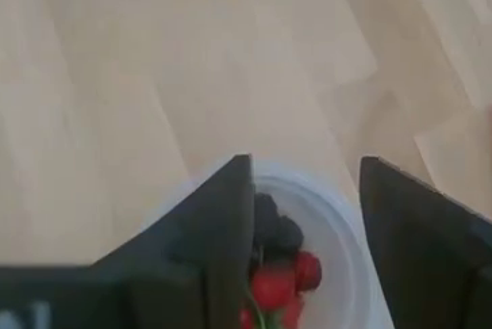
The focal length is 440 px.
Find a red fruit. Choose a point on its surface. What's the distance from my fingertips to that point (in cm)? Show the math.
Where the fingertips would meet: at (314, 183), depth ≈ 10.9 cm
Red fruit: at (307, 266), depth ≈ 24.0 cm
Forward = object depth - fingertip depth = 24.0 - 10.9 = 13.1 cm
Right of the fingertips ≈ 0.9 cm
Down from the fingertips ≈ 6.8 cm
Straight-line distance = √(forward² + right² + down²) = √(13.1² + 0.9² + 6.8²) = 14.8 cm
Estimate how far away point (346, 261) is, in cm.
26.3
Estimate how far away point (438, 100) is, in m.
0.29
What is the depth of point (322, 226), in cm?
26.7
